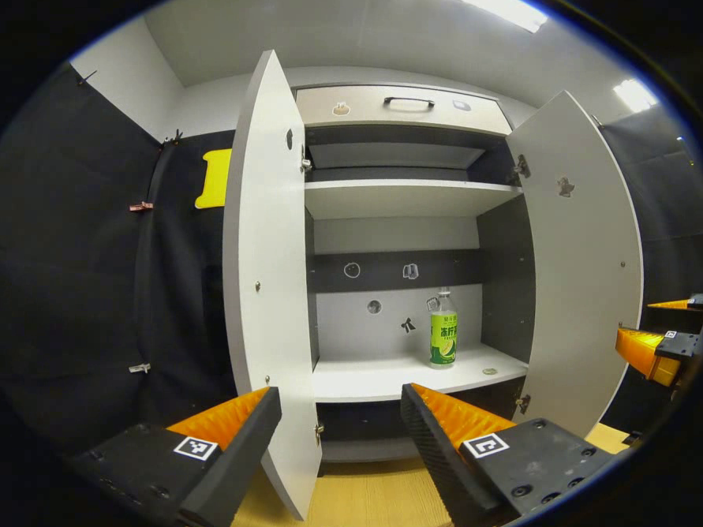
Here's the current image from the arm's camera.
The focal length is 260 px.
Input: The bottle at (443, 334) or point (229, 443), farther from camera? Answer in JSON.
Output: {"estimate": "bottle at (443, 334)"}
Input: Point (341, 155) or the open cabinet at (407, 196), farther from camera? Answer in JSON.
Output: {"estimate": "point (341, 155)"}
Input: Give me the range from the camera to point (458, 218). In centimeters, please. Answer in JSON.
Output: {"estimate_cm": 73.4}
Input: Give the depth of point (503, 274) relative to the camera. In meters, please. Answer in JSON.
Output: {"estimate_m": 0.588}
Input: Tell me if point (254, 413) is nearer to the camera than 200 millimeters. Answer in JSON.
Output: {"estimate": true}
